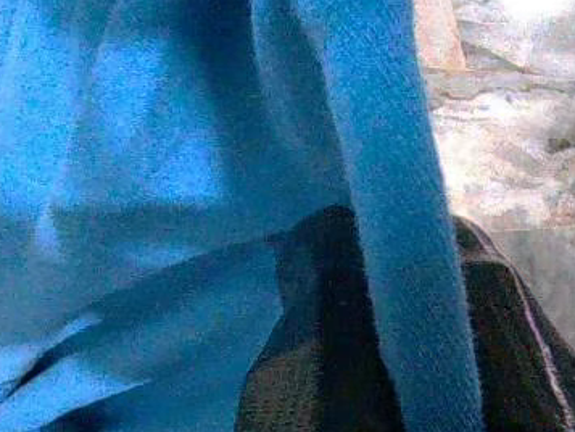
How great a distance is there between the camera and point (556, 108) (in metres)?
1.151

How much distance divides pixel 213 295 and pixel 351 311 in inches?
1.88

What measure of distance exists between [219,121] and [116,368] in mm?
62

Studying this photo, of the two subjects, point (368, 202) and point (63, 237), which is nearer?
point (368, 202)

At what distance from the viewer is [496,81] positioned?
1.122 metres

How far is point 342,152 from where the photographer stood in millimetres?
64

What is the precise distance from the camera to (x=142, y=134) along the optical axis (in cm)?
9.5

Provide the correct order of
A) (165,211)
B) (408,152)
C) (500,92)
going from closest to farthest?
(408,152), (165,211), (500,92)

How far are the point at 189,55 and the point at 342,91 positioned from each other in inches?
1.32

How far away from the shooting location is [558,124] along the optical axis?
3.751ft

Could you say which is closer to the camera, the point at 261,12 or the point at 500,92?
the point at 261,12

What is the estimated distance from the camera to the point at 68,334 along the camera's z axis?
0.136 metres

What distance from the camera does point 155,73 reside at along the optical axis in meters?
0.091

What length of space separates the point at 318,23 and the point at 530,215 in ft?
3.546

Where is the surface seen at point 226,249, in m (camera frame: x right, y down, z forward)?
(-0.010, 0.005, 0.105)

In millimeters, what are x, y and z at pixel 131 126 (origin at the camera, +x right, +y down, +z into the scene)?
(-22, -13, 95)

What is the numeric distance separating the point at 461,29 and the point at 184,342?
3.658ft

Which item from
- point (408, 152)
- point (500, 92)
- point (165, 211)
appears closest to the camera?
point (408, 152)

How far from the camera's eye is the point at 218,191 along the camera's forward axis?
0.324 feet

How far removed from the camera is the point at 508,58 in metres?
1.145

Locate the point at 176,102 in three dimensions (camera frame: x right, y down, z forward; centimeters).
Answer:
(-1.5, -1.6, 9.2)

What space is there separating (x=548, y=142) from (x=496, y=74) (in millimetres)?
151

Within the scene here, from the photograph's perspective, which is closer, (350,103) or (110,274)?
(350,103)
